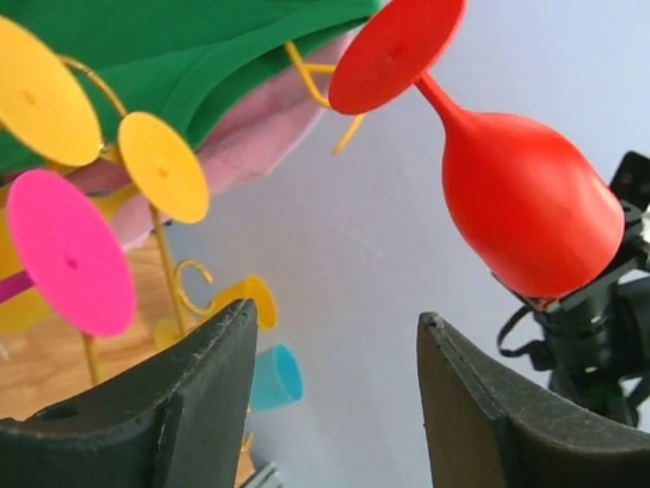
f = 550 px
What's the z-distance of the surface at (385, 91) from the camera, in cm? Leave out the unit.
23.3
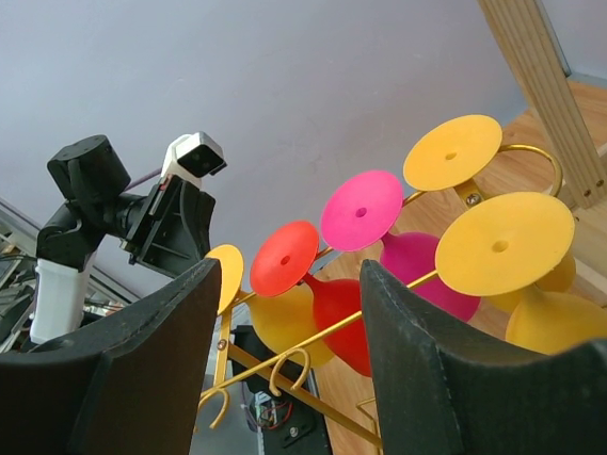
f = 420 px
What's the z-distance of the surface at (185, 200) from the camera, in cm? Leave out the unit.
43.4
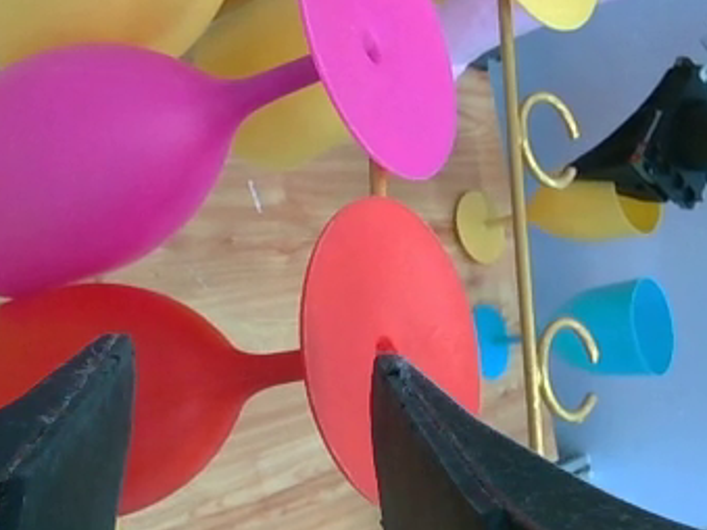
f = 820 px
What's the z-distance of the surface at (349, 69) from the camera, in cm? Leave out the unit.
19.8
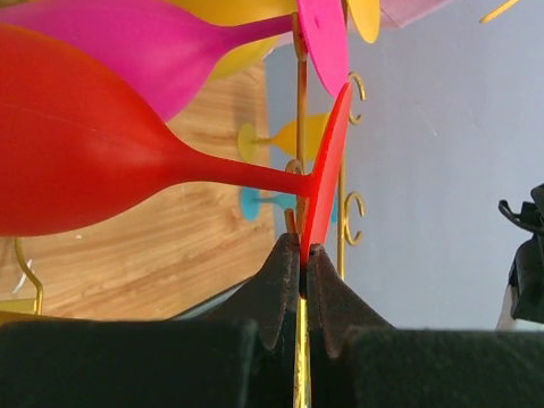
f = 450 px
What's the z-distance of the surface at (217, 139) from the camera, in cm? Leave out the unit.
74.6
